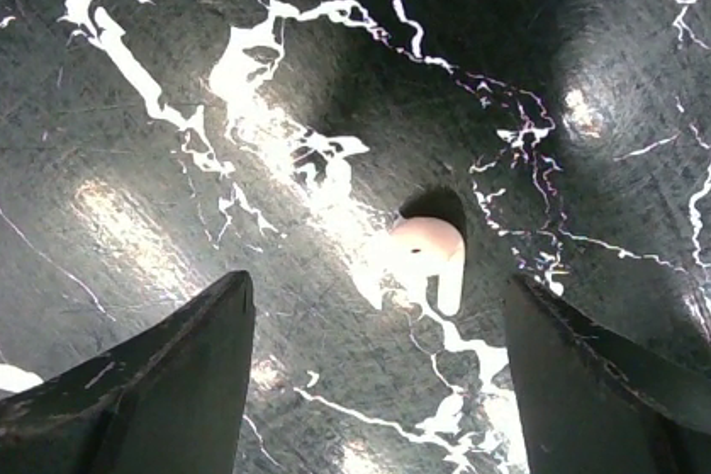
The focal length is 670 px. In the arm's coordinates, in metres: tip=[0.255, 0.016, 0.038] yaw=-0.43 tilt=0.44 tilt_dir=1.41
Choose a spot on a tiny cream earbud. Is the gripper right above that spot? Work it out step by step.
Tiny cream earbud: at (426, 243)
Going straight down, the gripper lands at: (386, 237)
Gap right in the image ≈ 0.011 m
Gap up in the image ≈ 0.002 m
Image right, in the arm's axes = (cos(yaw), sin(yaw)) = (cos(-0.43), sin(-0.43)) = (0.909, -0.417)
Image up, in the arm's axes = (-sin(yaw), cos(yaw)) = (0.417, 0.909)
Move = gap right * image right + gap up * image up = 0.011 * (0.909, -0.417) + 0.002 * (0.417, 0.909) = (0.011, -0.003) m
New position = tip + move = (0.255, 0.016) + (0.011, -0.003) = (0.266, 0.013) m
Distance to move = sqrt(0.011^2 + (-0.003)^2) = 0.011 m
Lined up (within 0.02 m)? 0.011 < 0.02, so yes
